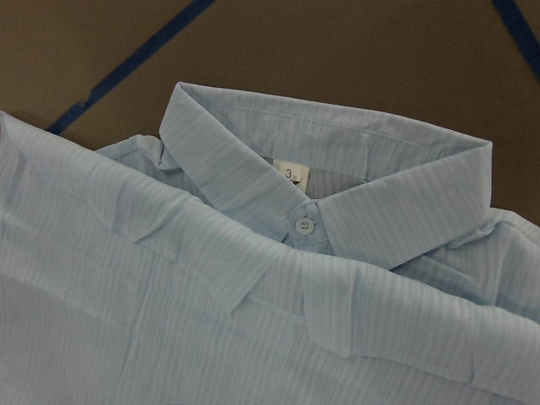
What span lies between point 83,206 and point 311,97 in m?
0.186

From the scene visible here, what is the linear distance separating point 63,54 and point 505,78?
300 millimetres

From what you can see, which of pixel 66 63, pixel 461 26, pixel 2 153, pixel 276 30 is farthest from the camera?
pixel 2 153

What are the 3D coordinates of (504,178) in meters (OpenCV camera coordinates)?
(0.137, -0.013, 0.228)

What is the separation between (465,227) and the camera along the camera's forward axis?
211 millimetres

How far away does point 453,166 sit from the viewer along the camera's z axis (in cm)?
20.8

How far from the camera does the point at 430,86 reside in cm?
22.7

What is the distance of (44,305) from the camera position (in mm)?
308

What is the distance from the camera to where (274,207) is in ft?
0.792

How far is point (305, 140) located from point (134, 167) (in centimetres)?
12.8

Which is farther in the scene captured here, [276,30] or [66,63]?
[66,63]

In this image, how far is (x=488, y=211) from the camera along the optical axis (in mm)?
210

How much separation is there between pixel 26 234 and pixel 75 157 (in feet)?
0.266

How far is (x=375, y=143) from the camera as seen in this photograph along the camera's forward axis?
9.09 inches

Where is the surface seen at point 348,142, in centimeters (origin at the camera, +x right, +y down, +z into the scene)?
(4.7, -3.6, 23.5)

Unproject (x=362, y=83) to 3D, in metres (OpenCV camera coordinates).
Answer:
(0.056, -0.072, 0.237)

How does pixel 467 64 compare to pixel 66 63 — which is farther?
pixel 66 63

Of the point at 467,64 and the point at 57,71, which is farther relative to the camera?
the point at 57,71

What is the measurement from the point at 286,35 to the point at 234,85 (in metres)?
0.046

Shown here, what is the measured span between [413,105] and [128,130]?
19.7cm

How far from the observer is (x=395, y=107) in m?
0.235

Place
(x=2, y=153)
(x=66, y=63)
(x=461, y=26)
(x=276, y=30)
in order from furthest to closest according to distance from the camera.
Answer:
(x=2, y=153) > (x=66, y=63) > (x=276, y=30) > (x=461, y=26)

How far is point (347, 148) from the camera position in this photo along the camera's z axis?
236 mm
